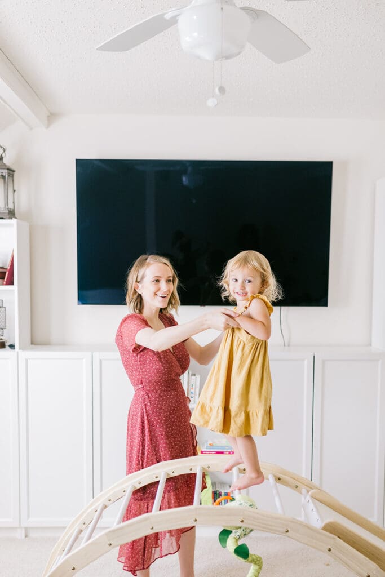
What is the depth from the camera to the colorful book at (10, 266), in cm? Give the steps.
Edge pixels: (12, 251), (7, 285)
Physical size across the view: about 20.8 cm
Apparent size = sqrt((12 - 7)^2 + (285 - 251)^2) = 34 px
Focal length: about 470 px
Depth = focal length * physical size / apparent size = 470 * 20.8 / 34 = 287.5 cm
